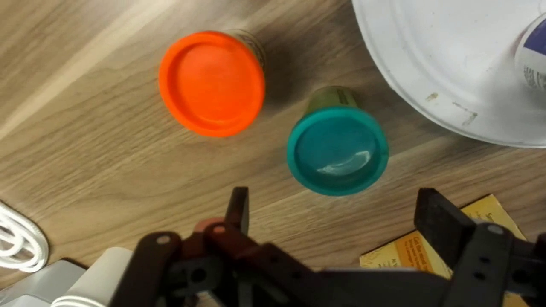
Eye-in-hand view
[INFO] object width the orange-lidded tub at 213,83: 5.1 cm
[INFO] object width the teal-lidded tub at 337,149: 5.0 cm
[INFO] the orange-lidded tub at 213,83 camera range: 15.1 cm
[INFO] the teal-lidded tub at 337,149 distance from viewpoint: 16.0 cm
